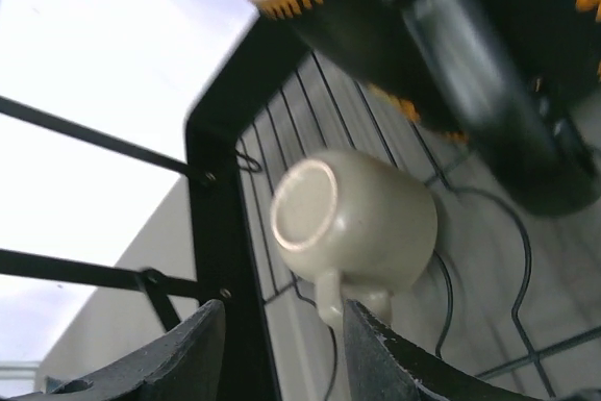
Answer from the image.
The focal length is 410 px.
Input: If the picture were mirrored horizontally, on which side of the black floral mug at (489, 73) would the beige mug at (354, 221) show up, left or right?
Output: right
Input: Does nudging the beige mug at (354, 221) toward the right edge of the picture mean closing in on the black floral mug at (489, 73) sideways?
Output: yes
Input: Assuming identical actual sizes, which would cover fewer pixels: the beige mug at (354, 221) or the black floral mug at (489, 73)?
Output: the beige mug
Input: If a photographer sorted just the beige mug at (354, 221) and the black floral mug at (489, 73) into near and far layers, would the beige mug at (354, 221) go in the foreground or the background?
Output: the background
